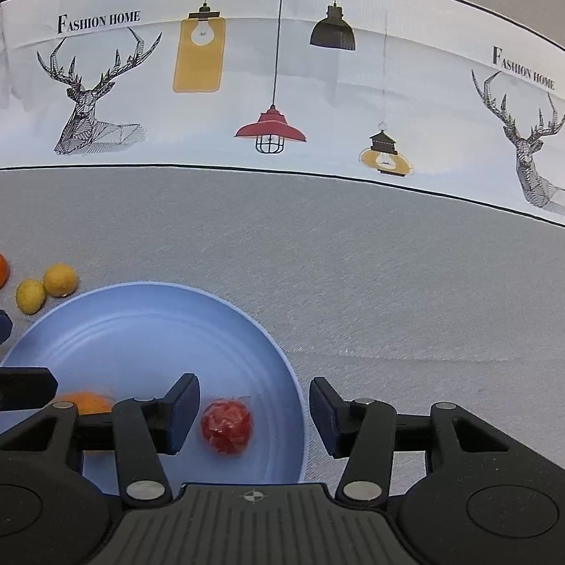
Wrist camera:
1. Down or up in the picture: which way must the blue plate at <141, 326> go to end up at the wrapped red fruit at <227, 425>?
Down
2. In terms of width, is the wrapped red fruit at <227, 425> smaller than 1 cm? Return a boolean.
False
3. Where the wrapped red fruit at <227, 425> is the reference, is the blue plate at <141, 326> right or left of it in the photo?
Left
